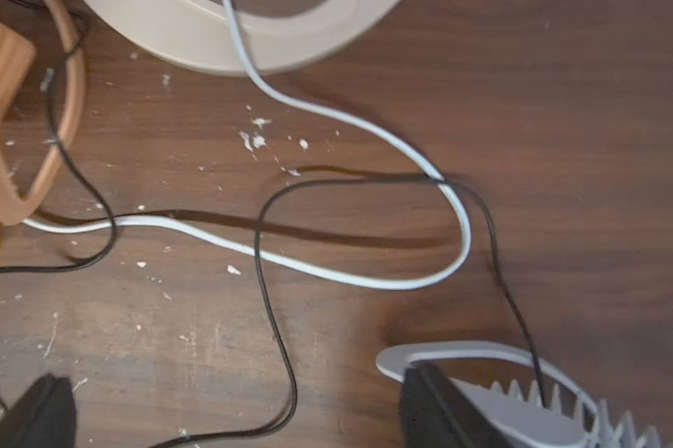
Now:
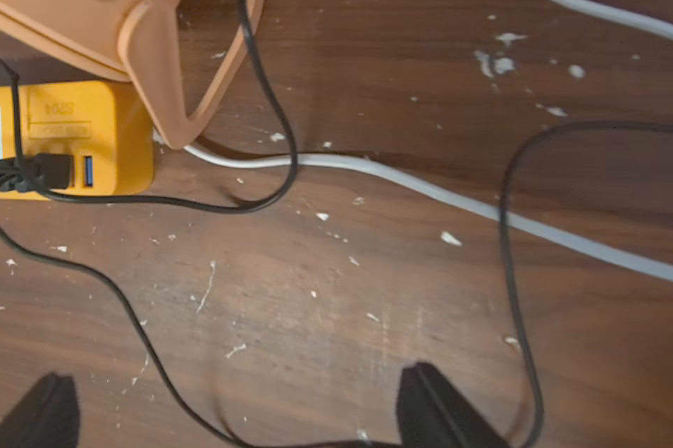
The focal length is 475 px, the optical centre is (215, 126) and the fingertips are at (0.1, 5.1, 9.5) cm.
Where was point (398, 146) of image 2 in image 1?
[192, 205]
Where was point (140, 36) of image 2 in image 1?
out of view
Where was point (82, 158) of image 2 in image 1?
out of view
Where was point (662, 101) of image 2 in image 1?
[353, 162]
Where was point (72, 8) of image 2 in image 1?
out of view
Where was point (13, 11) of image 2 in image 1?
out of view
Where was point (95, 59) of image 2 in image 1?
out of view
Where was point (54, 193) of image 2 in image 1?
out of view
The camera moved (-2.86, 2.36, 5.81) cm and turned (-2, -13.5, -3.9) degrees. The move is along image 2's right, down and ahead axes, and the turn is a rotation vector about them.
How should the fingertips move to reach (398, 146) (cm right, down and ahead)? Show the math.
Match in image 1: (192, 205)
Lens distortion: small
Without the rotation = (192, 205) rotated by (2, 13.5, 3.9) degrees = (300, 191)
Disparity in x = 300 - 398 = -98 px
Pixels from centre = 300 - 215 = 85 px
Depth = (focal length * move right - pixels from centre * move ahead) / disparity = (475 * (-2.86) - 85 * 5.81) / (-98) = (-1358.5 - 493.85) / (-98) = -1852.35 / (-98) = 18.9 cm
Right of the camera = (x - centre x) * depth / focal length = (398 - 215) * 18.9 / 475 = 7.3 cm
Down from the camera = (y - centre y) * depth / focal length = (146 - 126) * 18.9 / 475 = 0.8 cm
Offset = (right, down, depth) - fingertips = (7.3, 0.8, 18.9) - (0.1, 5.1, 9.5) = (7.2, -4.3, 9.4) cm
If I closed now, would that point be between the fingertips? no
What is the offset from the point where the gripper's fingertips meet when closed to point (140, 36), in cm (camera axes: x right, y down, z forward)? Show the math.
Match in image 1: out of view, so can't triangulate
Estimated depth: about 13.2 cm
Right of the camera: about -2.1 cm
Down from the camera: about -2.3 cm
Offset = (right, down, depth) - fingertips = (-2.1, -2.3, 13.2) - (0.1, 5.1, 9.5) = (-2.2, -7.4, 3.7) cm
If I closed now, would that point be between the fingertips? no
